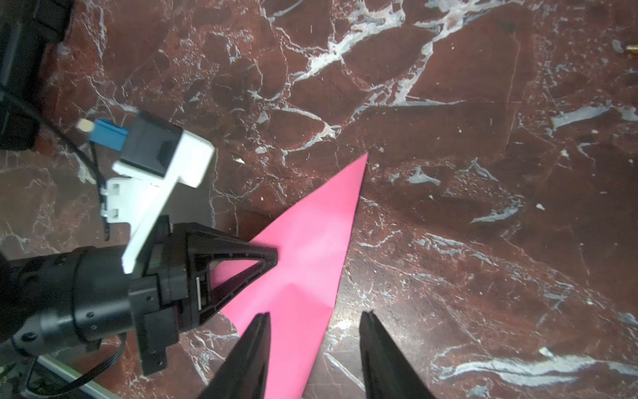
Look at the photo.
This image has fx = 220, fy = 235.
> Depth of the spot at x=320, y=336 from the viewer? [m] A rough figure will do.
0.21
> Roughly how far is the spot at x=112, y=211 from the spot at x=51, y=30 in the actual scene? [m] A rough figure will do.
0.37
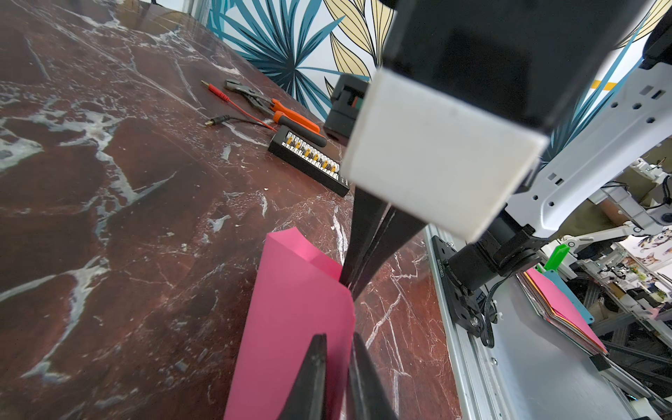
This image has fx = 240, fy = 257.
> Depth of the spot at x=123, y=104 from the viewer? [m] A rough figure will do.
0.25
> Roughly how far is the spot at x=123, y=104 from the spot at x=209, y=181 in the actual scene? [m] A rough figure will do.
0.12
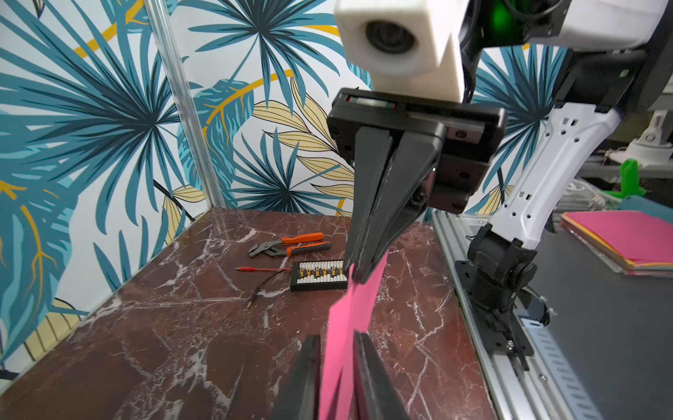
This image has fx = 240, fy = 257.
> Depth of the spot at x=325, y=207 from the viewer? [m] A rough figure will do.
0.79
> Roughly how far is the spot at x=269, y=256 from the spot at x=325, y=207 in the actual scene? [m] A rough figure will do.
0.27
